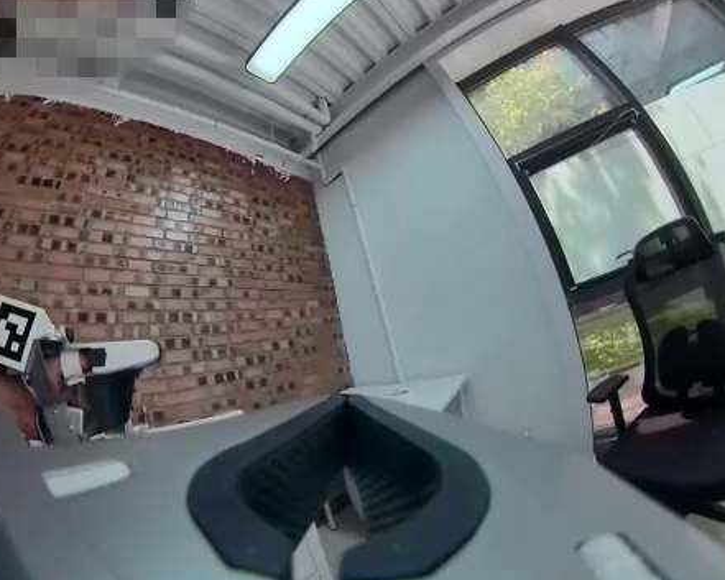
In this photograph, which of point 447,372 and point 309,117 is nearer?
point 447,372

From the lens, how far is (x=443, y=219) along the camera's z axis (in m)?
1.350

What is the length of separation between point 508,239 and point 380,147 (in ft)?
3.580

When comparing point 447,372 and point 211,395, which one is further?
point 447,372

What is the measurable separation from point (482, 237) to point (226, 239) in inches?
55.49

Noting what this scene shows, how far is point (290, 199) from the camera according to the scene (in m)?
1.787

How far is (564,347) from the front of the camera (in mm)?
947

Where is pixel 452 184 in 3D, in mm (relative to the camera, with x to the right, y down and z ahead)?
(521, -594, 1308)

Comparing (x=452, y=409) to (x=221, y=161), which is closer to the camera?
(x=452, y=409)

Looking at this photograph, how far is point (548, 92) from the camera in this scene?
114.9cm

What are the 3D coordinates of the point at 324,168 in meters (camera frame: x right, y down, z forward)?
(-0.321, -1.050, 1.980)

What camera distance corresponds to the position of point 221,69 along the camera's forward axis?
3.322 ft

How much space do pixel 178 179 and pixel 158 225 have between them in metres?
0.329

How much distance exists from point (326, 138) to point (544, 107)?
1671mm

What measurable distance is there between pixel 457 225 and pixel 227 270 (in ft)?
4.226

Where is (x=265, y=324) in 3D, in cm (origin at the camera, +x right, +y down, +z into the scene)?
(-54.5, 19.9, 133.7)

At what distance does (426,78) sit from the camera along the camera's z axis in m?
1.373

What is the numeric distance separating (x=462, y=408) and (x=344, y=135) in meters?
2.114

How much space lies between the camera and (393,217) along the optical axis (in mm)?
1553

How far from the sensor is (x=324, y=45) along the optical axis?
4.097 feet

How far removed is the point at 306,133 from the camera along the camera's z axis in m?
1.966
